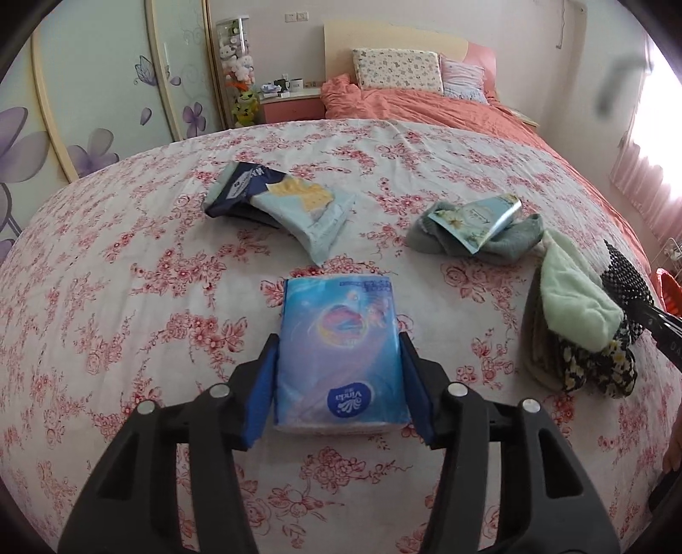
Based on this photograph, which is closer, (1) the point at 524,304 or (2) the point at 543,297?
(2) the point at 543,297

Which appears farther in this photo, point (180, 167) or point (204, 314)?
point (180, 167)

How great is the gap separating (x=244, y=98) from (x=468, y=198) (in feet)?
6.65

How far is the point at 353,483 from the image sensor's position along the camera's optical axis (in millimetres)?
87

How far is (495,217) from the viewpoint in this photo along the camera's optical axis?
15.6 centimetres

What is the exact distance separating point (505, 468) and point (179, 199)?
0.30 meters

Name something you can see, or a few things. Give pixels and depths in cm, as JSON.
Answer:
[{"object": "tissue pack", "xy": [339, 344], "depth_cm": 10.6}]

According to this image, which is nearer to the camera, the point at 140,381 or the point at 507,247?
the point at 140,381

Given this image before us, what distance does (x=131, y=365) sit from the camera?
11.4 cm

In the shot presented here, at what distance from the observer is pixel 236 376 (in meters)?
0.09

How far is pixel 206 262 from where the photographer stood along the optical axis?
0.16 meters

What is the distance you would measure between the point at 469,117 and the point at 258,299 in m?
1.72

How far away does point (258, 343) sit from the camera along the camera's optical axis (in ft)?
0.42

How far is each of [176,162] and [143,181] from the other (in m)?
0.05

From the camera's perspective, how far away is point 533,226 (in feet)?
0.51

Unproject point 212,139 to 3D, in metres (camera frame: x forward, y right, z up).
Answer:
(0.317, -0.188, 0.206)

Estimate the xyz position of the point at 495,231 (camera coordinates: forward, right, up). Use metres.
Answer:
(0.151, 0.104, 0.032)

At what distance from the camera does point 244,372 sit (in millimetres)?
87
